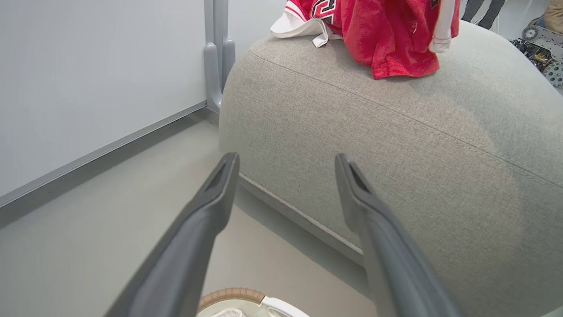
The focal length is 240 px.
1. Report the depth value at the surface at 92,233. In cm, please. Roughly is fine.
43 centimetres
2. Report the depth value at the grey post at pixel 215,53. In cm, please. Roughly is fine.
61 centimetres
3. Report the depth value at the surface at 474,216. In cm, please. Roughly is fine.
26 centimetres
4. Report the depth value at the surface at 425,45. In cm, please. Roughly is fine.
27 centimetres
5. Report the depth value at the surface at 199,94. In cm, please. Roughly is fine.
66 centimetres
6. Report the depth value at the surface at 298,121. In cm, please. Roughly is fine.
32 centimetres
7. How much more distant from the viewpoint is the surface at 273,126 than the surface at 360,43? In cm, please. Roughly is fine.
6 centimetres
